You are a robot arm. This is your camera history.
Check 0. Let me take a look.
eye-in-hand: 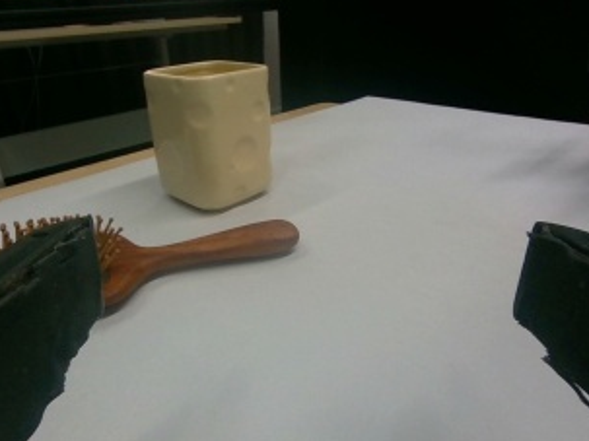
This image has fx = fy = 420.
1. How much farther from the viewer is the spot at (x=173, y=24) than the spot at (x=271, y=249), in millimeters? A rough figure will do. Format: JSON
{"answer_mm": 1030}
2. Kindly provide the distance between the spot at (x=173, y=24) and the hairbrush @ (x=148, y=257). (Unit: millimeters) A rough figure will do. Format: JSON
{"answer_mm": 1269}
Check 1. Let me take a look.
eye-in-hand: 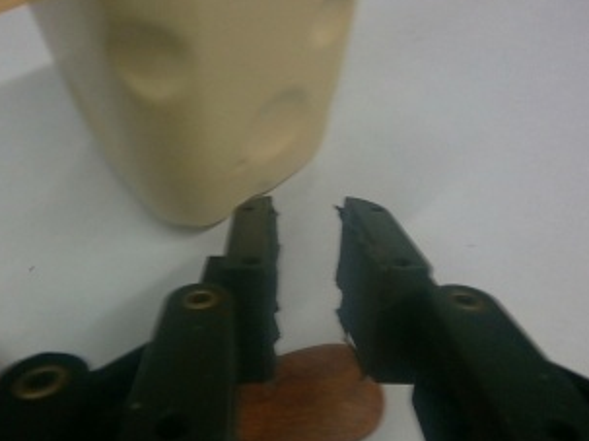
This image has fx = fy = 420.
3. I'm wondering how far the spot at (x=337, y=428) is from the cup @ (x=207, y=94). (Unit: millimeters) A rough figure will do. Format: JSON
{"answer_mm": 97}
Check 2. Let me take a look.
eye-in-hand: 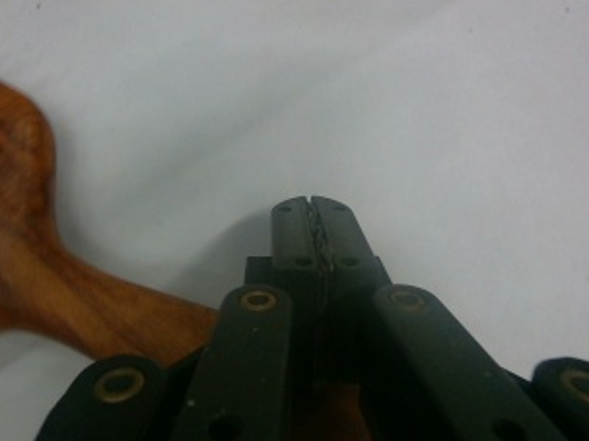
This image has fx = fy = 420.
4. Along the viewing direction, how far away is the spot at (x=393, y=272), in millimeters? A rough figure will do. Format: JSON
{"answer_mm": 112}
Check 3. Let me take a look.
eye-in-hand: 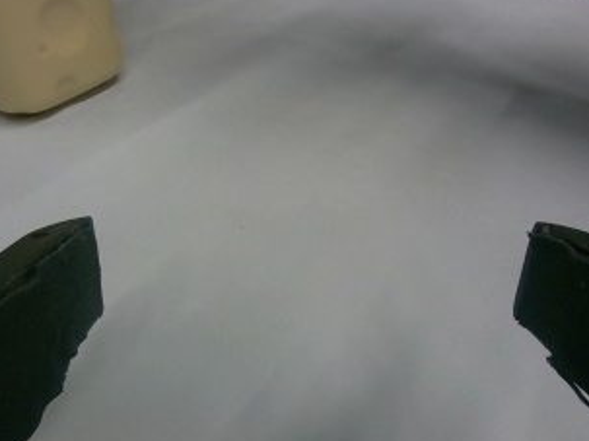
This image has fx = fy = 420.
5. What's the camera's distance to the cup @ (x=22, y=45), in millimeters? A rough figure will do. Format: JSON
{"answer_mm": 196}
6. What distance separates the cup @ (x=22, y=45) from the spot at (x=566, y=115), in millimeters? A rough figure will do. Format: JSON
{"answer_mm": 324}
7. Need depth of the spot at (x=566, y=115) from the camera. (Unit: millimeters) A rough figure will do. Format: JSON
{"answer_mm": 287}
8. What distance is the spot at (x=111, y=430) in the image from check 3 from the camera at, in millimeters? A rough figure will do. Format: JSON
{"answer_mm": 129}
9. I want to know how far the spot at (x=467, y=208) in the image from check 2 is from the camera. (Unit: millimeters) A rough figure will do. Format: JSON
{"answer_mm": 120}
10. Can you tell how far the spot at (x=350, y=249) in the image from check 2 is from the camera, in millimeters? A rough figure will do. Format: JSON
{"answer_mm": 81}
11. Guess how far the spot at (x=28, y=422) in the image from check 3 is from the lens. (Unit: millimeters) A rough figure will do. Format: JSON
{"answer_mm": 63}
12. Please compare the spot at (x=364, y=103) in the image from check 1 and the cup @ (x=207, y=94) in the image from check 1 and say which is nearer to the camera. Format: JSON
{"answer": "cup @ (x=207, y=94) in the image from check 1"}
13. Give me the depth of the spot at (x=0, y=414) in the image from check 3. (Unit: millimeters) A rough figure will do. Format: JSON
{"answer_mm": 58}
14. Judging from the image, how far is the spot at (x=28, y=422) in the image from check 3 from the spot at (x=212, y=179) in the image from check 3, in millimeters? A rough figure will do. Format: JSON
{"answer_mm": 157}
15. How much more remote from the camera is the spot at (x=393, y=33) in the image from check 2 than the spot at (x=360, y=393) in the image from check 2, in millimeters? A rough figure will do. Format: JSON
{"answer_mm": 58}
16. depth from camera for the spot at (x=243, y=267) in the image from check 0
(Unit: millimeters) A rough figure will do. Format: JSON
{"answer_mm": 282}
